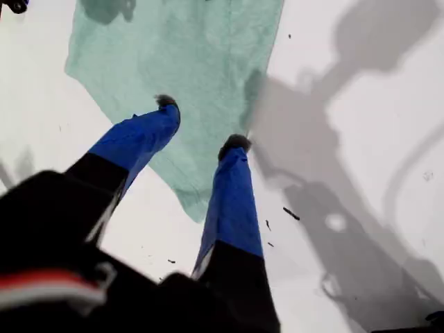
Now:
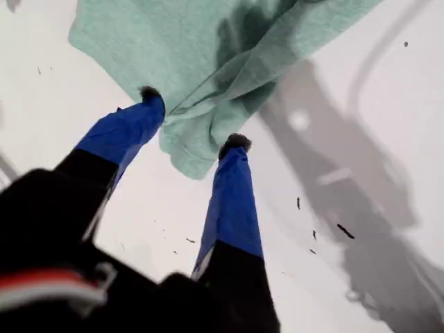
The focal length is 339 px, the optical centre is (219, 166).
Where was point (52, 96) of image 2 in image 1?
[71, 140]
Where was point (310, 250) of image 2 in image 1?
[268, 242]
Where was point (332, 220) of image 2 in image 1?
[279, 205]
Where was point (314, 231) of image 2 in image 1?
[267, 220]
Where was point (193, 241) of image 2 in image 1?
[173, 262]
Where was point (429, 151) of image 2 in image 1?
[336, 119]
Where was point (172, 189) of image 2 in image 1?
[154, 206]
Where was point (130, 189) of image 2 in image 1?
[122, 215]
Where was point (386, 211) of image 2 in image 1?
[318, 186]
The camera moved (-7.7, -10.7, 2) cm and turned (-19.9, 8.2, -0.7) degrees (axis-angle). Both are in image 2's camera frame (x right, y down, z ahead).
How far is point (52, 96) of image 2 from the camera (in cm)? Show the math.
Same point in image 1: (71, 140)
Lens distortion: small
With the camera's turn undone = (71, 140) rotated by (19.9, -8.2, 0.7) degrees = (-9, 2)
Shift in y = 2 − 96 = -94 px
Pixels from centre = 2 − 166 = -164 px
Depth = (focal length × move down − pixels from centre × move ahead) / shift = (339 × (-10.7) − (-164) × 2) / (-94) = (-3627.3 − (-328)) / (-94) = -3299.3 / (-94) = 35.1 cm
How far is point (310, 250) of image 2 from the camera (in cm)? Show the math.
Same point in image 1: (268, 242)
Lens distortion: small
With the camera's turn undone = (268, 242) rotated by (19.9, -8.2, 0.7) degrees = (218, 123)
Shift in y = 123 − 250 = -127 px
Pixels from centre = 123 − 166 = -43 px
Depth = (focal length × move down − pixels from centre × move ahead) / shift = (339 × (-10.7) − (-43) × 2) / (-127) = (-3627.3 − (-86)) / (-127) = -3541.3 / (-127) = 27.9 cm
